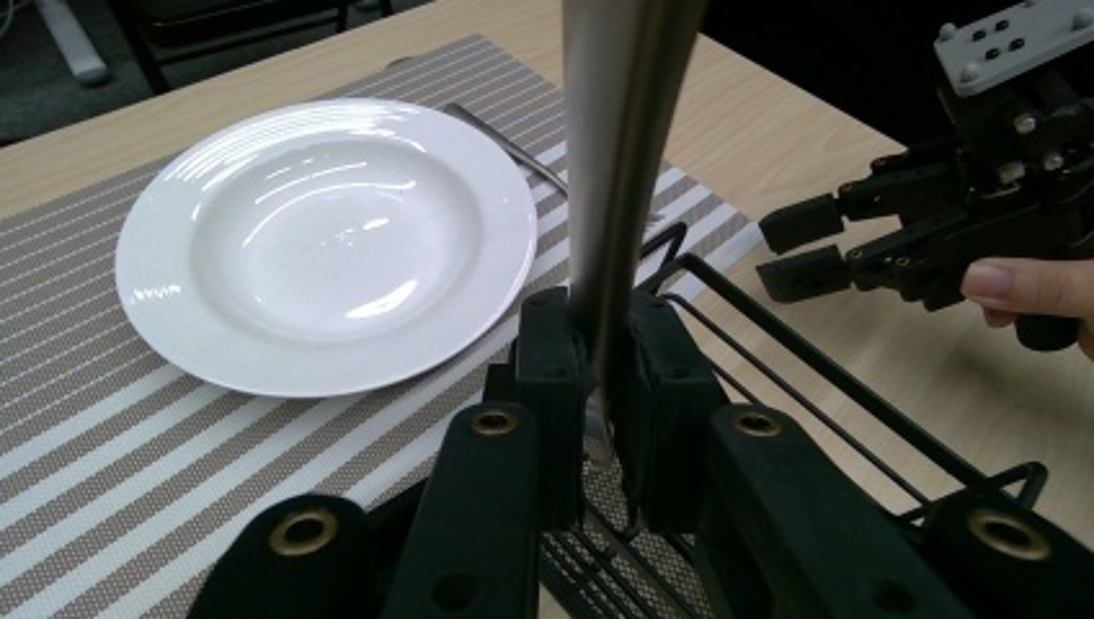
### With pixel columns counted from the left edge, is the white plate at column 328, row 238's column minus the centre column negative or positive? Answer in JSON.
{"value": "negative"}

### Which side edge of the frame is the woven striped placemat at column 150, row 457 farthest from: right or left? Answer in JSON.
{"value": "right"}

